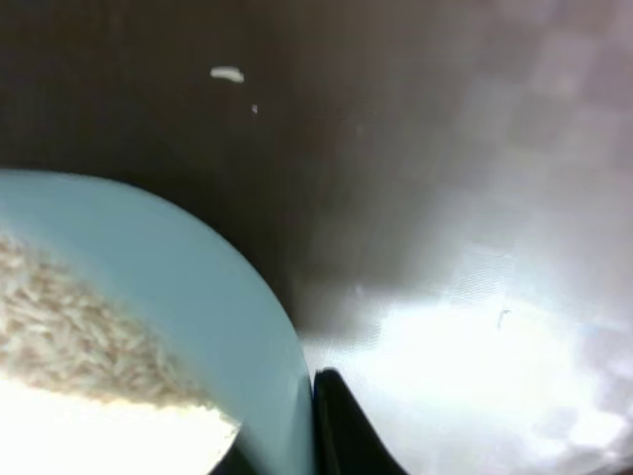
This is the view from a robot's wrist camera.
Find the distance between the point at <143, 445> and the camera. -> 11.3 cm
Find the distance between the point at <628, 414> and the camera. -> 11.5 cm
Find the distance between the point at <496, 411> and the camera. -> 11.5 cm
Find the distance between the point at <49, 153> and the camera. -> 9.6 cm
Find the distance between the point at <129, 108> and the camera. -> 9.3 cm
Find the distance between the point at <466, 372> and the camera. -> 11.2 cm
